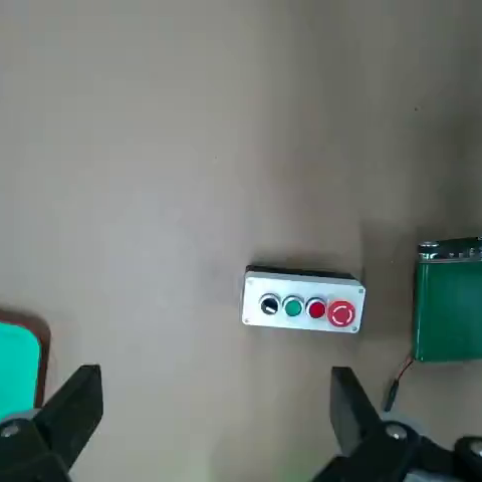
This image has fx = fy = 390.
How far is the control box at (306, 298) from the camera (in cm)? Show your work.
Physical size ~ 17.3 cm
Opposite edges: (242, 293), (363, 304)
Size in the image = sqrt((363 - 242)**2 + (304 - 293)**2) = 121 px
Distance = focal length * physical size / size in the image = 390 * 17.3 / 121 = 55.8 cm
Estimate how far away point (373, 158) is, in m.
0.58
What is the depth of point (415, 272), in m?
0.61
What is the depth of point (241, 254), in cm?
60.6
